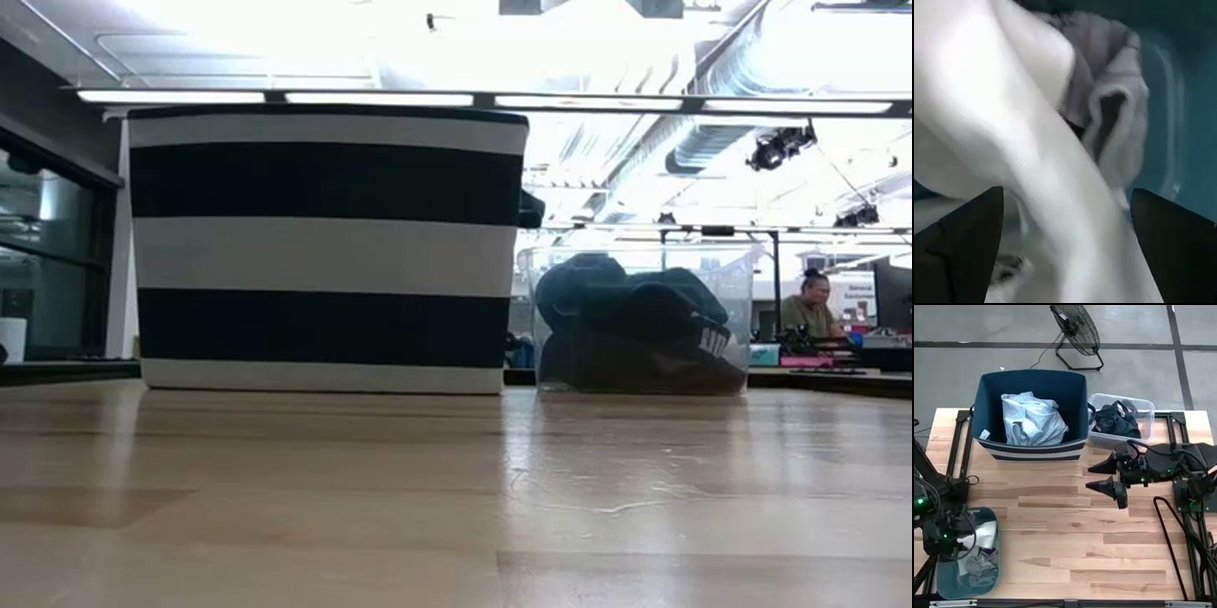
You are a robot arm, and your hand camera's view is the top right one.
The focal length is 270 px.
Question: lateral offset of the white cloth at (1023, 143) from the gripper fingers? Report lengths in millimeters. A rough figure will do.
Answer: Left by 17 mm

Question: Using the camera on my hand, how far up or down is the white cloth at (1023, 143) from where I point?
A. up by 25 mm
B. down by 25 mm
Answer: A.

